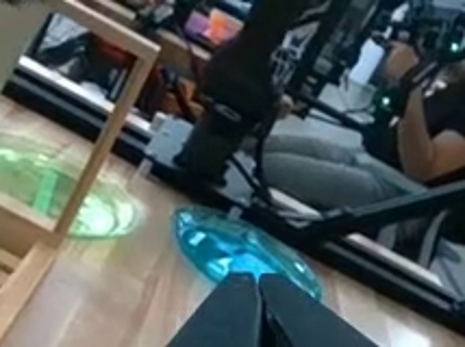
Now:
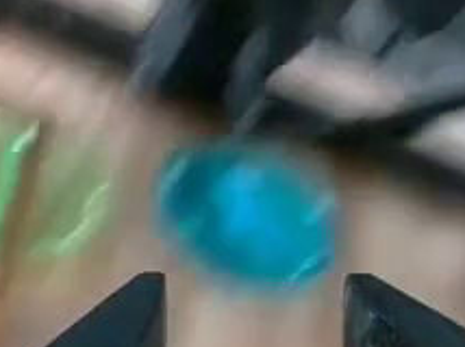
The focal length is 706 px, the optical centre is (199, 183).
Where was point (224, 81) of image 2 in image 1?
[219, 182]
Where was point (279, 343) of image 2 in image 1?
hidden
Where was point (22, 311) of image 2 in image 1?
[68, 267]
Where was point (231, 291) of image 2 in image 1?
hidden
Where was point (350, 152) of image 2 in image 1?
[321, 250]
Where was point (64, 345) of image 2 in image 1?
on the gripper
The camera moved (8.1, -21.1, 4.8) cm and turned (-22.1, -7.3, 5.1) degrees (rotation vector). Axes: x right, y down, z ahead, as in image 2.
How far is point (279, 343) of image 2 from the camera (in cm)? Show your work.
Same point in image 1: hidden, so can't triangulate
Depth ≈ 50.2 cm
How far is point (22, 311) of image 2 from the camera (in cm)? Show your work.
Same point in image 1: (68, 267)
Lens distortion: small
With the camera's turn undone = (68, 267) rotated by (22.1, 7.3, -5.1) degrees = (154, -2)
Parallax in y = -2 - 311 = -313 px
Pixels from centre = -2 - 183 = -185 px
Depth = (focal length * move down - pixels from centre * move ahead) / parallax = (706 * (-21.1) - (-185) * 4.8) / (-313) = (-14896.6 - (-888)) / (-313) = -14008.6 / (-313) = 44.8 cm
